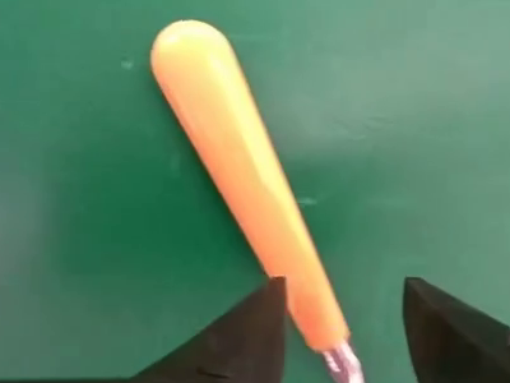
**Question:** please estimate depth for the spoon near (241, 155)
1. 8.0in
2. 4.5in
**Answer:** 2

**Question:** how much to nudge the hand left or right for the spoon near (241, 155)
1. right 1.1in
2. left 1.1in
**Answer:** 2

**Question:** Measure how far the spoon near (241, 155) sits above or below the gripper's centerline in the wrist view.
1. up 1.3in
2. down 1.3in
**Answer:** 1

